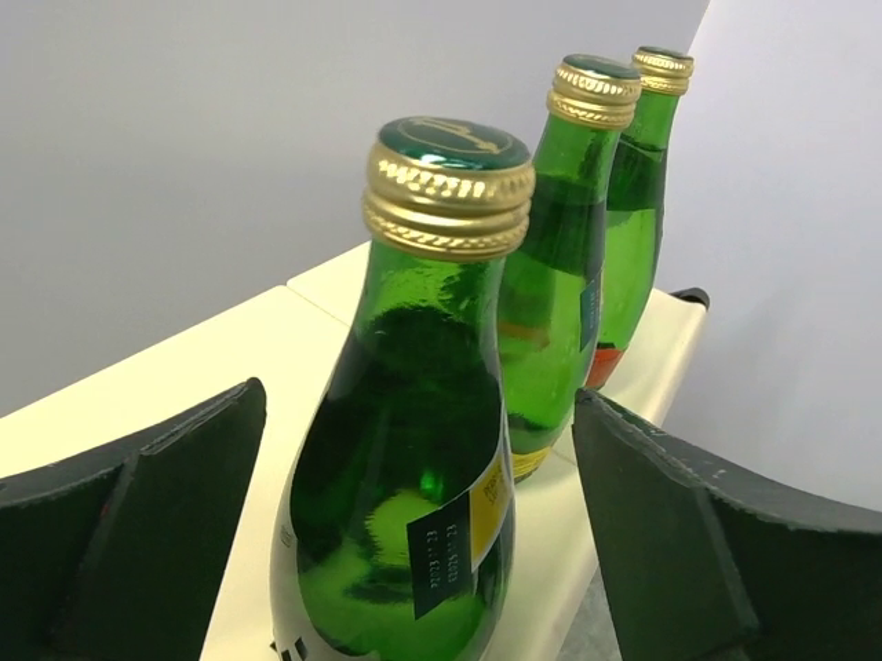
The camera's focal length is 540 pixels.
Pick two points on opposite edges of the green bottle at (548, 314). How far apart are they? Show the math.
Physical size ~ 17.8 cm
Endpoints: (520, 477), (593, 57)
Apparent size = sqrt((593 - 520)**2 + (477 - 57)**2) = 426 px
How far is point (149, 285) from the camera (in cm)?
43.5
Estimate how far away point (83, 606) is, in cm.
7.5
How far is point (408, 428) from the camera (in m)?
0.107
